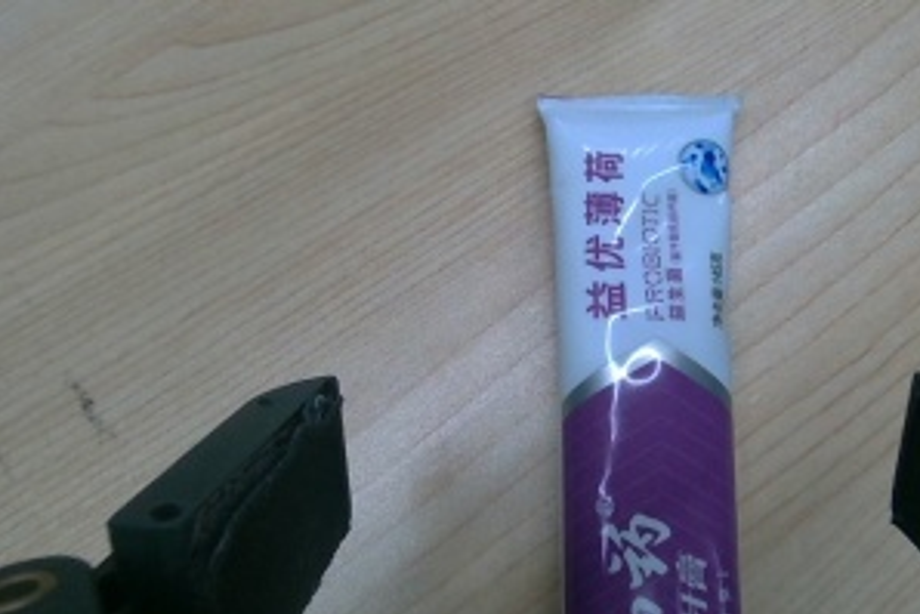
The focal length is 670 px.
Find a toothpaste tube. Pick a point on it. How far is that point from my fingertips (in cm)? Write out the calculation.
Where the fingertips would meet: pixel (607, 414), depth ~ 11.4 cm
Toothpaste tube: pixel (637, 146), depth ~ 14.5 cm
Forward = object depth - fingertip depth = 14.5 - 11.4 = 3.1 cm
Right of the fingertips ~ 0.9 cm
Down from the fingertips ~ -5.6 cm
Distance = sqrt(forward**2 + right**2 + down**2) = sqrt(3.1**2 + 0.9**2 + (-5.6)**2) = 6.5 cm
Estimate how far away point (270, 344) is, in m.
0.152
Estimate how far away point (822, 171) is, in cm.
16.0
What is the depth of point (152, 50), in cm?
16.4
